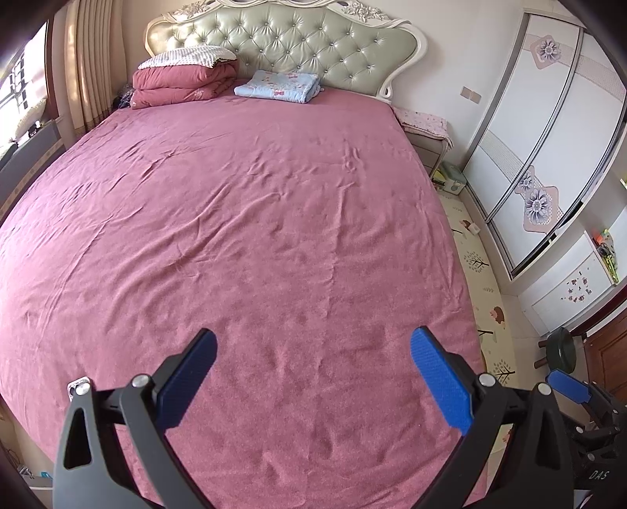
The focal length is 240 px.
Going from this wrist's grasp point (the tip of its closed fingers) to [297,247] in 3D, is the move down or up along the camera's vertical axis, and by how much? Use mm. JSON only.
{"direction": "up", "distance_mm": 69}

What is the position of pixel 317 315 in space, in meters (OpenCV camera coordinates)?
(0.006, 0.094, 0.429)

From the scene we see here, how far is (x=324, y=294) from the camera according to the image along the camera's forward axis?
17.94 inches

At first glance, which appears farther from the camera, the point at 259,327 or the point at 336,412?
the point at 259,327

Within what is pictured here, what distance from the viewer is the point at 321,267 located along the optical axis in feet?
1.619

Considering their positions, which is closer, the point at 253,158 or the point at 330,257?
the point at 330,257

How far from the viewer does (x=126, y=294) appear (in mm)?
373

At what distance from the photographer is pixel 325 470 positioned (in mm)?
264

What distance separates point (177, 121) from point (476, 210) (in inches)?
84.15

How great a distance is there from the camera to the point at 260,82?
1.186 meters

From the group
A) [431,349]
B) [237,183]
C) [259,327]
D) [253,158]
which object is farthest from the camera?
[253,158]

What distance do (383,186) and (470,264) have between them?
106.6 centimetres

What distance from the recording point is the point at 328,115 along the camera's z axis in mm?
1056

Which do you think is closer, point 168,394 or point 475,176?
point 168,394

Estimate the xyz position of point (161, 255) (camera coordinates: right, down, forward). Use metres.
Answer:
(-0.328, -0.017, 0.443)

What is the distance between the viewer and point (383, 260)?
20.82 inches

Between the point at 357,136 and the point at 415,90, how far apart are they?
112.2 centimetres

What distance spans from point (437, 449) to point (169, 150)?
1139mm

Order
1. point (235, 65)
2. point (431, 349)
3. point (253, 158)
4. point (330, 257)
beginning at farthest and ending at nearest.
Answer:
1. point (235, 65)
2. point (253, 158)
3. point (330, 257)
4. point (431, 349)

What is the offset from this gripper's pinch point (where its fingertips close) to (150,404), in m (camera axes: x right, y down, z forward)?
(-0.056, 0.014, -0.073)

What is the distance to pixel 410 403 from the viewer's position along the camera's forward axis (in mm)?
347

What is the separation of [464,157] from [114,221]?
8.189 ft

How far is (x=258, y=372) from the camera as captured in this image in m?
0.350

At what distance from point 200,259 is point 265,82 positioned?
1.361m

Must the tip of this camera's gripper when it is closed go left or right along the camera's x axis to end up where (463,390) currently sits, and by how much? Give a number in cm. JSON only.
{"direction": "right", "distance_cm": 5.2}

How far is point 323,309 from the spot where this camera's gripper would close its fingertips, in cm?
31.1

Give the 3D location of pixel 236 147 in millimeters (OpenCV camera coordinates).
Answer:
(-273, -408, 742)
